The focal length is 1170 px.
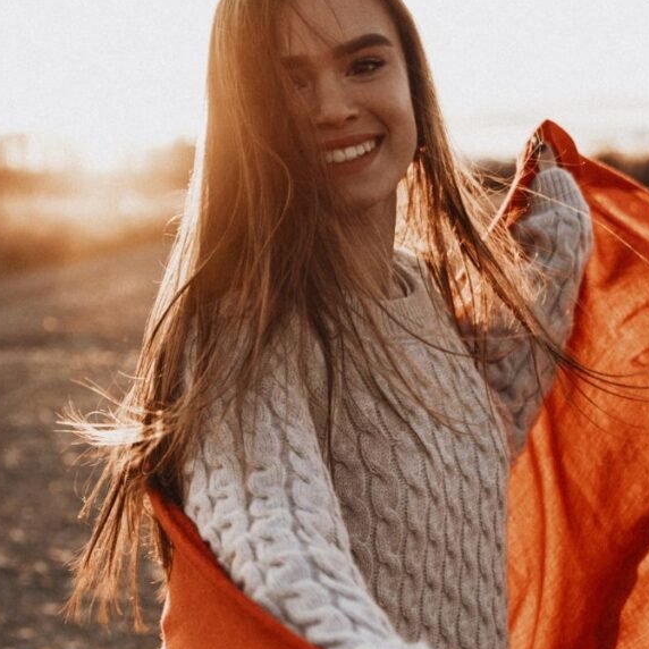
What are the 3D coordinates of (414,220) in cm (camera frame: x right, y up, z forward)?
(20, 23, 261)

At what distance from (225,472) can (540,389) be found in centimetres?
104

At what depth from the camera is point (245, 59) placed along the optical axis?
7.00 feet

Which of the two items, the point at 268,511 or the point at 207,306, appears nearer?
the point at 268,511

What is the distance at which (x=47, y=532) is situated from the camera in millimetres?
6671

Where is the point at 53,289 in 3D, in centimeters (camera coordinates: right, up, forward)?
(-364, 46, 1592)

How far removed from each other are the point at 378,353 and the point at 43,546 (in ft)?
15.9

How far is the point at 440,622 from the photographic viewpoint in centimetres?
198

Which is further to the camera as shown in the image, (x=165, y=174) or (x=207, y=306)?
(x=165, y=174)

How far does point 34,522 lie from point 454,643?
5.22 m

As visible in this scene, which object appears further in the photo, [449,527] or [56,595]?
[56,595]

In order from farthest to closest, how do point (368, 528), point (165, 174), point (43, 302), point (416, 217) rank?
1. point (165, 174)
2. point (43, 302)
3. point (416, 217)
4. point (368, 528)

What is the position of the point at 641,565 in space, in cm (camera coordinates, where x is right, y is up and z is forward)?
(76, -58, 276)

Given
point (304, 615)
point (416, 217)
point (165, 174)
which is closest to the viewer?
point (304, 615)

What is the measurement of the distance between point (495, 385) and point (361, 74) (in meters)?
0.70

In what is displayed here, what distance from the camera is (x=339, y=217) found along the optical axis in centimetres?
219

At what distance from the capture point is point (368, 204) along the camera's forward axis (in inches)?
87.8

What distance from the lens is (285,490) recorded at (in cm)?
170

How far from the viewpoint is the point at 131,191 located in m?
40.9

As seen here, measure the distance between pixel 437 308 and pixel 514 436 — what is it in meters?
0.37

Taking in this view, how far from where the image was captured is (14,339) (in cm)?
1193

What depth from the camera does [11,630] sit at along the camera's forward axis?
544cm

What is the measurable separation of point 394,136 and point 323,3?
0.27 metres
